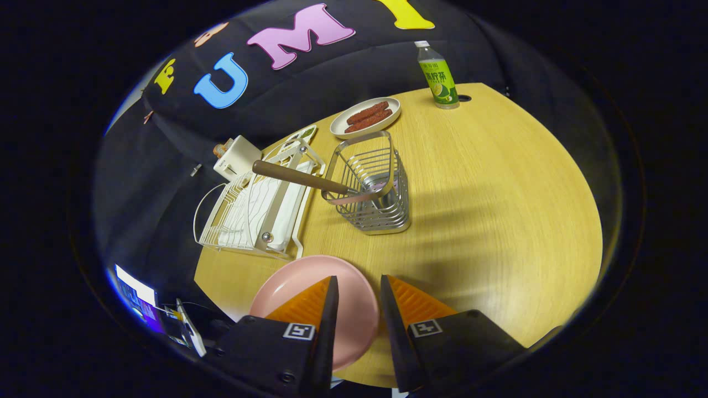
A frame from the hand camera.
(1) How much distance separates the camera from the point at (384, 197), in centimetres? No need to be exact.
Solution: Approximately 18 centimetres
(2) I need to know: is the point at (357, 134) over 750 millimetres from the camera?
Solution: Nope
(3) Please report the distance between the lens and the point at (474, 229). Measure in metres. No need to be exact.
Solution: Approximately 0.18 metres
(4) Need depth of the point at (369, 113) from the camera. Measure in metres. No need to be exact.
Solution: Approximately 0.43 metres
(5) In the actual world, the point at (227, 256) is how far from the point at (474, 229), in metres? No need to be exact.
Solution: Approximately 0.57 metres
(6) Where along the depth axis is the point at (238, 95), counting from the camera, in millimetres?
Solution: Approximately 500 millimetres
